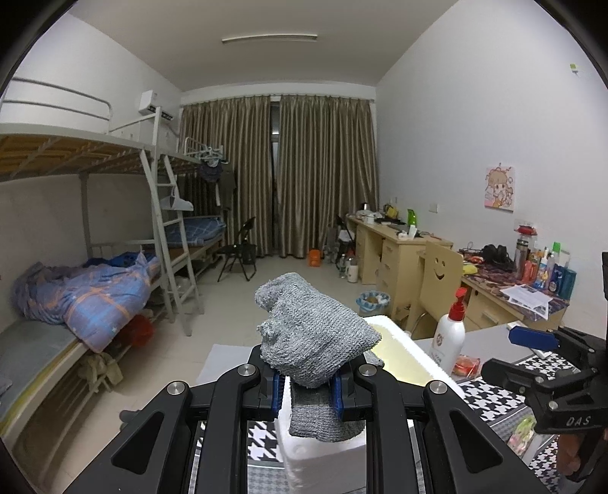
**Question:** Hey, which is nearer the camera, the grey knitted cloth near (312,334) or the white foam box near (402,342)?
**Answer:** The grey knitted cloth

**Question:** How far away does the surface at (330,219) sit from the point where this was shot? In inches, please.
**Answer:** 146.0in

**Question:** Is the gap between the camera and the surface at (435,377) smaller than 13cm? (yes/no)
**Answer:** No

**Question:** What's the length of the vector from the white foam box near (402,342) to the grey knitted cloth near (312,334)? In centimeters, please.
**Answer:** 22.3cm

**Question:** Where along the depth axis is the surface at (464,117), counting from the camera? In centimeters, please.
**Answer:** 132.5cm

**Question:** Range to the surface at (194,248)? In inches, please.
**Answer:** 102.6in

